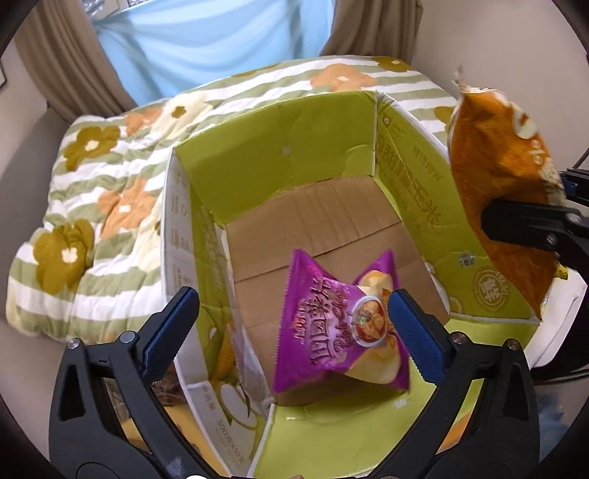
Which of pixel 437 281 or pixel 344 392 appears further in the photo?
pixel 437 281

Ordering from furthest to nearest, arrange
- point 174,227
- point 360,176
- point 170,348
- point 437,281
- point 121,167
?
1. point 121,167
2. point 360,176
3. point 437,281
4. point 174,227
5. point 170,348

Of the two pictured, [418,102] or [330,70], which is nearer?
[418,102]

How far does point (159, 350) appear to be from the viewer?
0.064 metres

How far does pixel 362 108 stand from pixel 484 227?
217 millimetres

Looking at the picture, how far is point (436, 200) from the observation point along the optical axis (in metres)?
0.202

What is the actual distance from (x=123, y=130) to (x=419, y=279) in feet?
3.751

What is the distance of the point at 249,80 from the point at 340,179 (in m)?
0.824

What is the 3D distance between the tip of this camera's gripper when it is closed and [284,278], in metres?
0.124

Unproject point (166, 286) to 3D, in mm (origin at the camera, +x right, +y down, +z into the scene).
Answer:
(-85, 40, 131)

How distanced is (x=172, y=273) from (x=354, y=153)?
0.260 meters

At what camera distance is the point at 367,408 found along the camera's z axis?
14.4 centimetres

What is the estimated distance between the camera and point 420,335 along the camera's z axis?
0.072 m

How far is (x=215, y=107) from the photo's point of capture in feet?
2.564

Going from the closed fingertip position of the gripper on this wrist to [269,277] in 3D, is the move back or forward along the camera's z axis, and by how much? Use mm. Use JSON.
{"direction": "forward", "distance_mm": 122}

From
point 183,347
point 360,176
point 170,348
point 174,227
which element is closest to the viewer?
point 170,348

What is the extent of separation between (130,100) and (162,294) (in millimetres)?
1374

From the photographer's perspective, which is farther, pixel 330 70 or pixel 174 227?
pixel 330 70

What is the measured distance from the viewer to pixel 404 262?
9.74 inches

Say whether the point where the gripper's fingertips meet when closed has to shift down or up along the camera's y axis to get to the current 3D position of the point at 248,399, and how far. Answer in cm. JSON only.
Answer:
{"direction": "down", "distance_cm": 11.3}

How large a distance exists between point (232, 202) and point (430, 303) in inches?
10.53

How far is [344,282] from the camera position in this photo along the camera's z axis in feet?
0.809

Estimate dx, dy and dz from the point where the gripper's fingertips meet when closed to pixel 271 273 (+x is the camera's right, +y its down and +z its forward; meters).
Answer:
(-0.025, 0.018, 0.124)

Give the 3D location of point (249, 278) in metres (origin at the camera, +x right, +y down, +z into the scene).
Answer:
(-0.051, 0.059, 0.252)

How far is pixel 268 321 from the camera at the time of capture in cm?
22.9

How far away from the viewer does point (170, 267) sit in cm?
14.4

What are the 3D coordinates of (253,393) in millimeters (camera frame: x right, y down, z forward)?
(-38, 154, 165)
